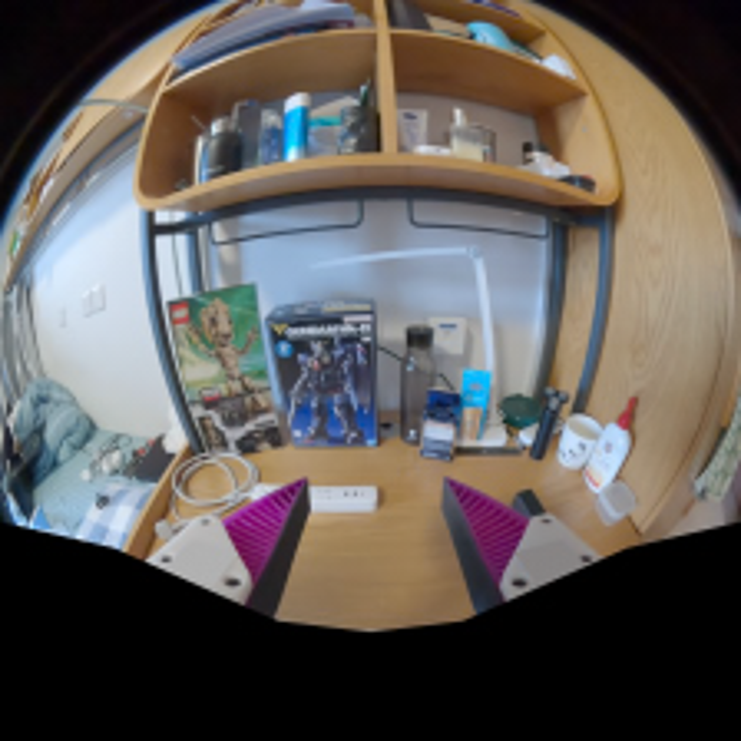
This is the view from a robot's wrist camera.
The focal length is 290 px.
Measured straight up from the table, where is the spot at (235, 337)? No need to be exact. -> Measured up from the table, the spot at (235, 337) is at 264 mm.
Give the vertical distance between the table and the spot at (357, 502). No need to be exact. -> The spot at (357, 502) is 26 mm above the table.
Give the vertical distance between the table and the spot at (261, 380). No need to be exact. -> Relative to the table, the height of the spot at (261, 380) is 167 mm.
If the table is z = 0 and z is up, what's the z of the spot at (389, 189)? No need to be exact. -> Measured up from the table, the spot at (389, 189) is at 515 mm.
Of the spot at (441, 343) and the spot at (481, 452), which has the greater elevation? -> The one that's higher is the spot at (441, 343).
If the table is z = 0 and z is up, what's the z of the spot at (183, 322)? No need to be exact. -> Relative to the table, the height of the spot at (183, 322) is 313 mm.
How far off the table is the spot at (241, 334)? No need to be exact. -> Relative to the table, the height of the spot at (241, 334) is 268 mm.
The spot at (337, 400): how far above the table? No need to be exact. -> Measured up from the table, the spot at (337, 400) is at 126 mm.
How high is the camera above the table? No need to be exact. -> The lens's height over the table is 416 mm.
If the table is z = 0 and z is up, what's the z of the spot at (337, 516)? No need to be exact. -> Relative to the table, the height of the spot at (337, 516) is 0 mm.
